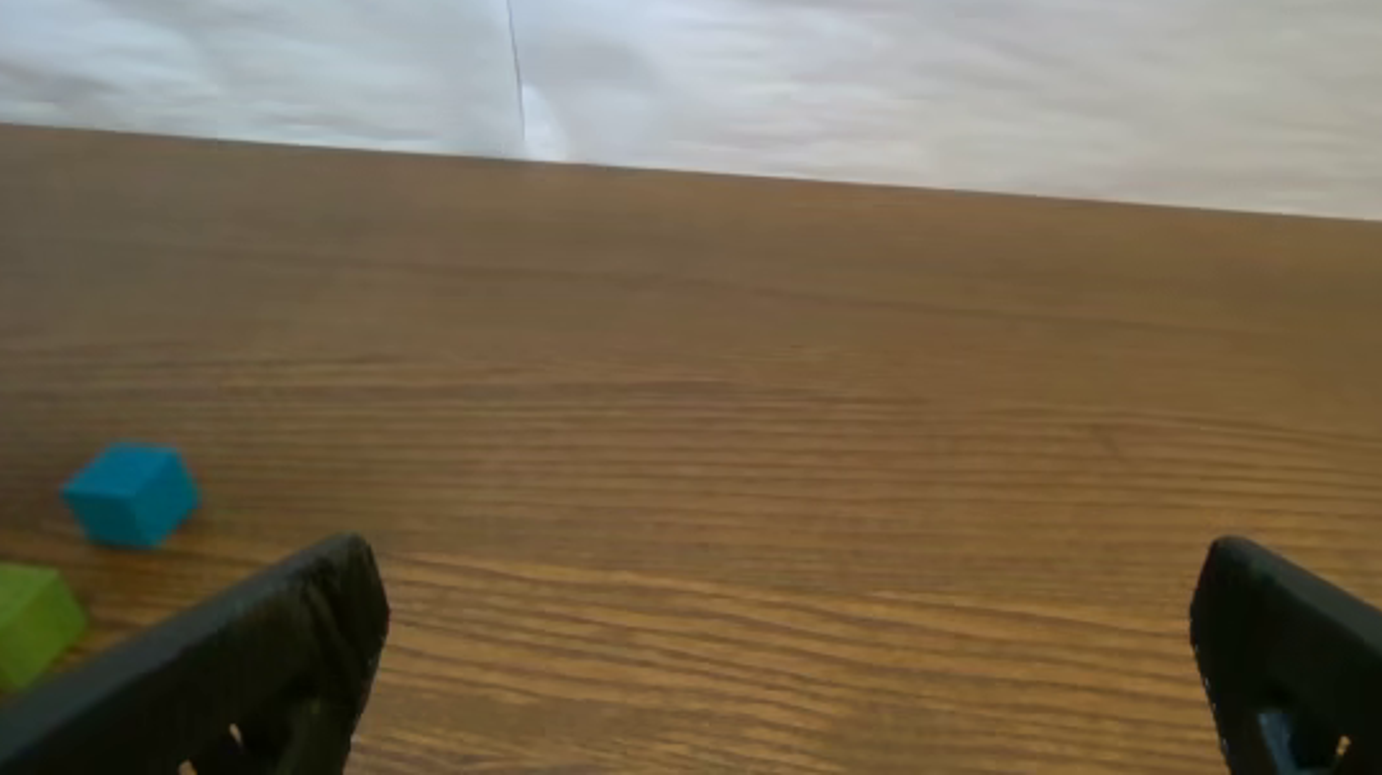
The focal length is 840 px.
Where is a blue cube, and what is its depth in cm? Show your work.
Position in the image: (129, 492)
Endpoints: (100, 452), (167, 536)
Apparent size = sqrt((167 - 100)^2 + (536 - 452)^2) = 107 px
Real size: about 4.1 cm
Depth = focal length * real size / apparent size = 840 * 4.1 / 107 = 32.2 cm
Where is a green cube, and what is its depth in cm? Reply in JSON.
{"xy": [19, 617], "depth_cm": 25.5}
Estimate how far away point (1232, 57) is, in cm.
56.4
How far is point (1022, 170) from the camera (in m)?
0.62
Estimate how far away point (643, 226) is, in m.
0.56
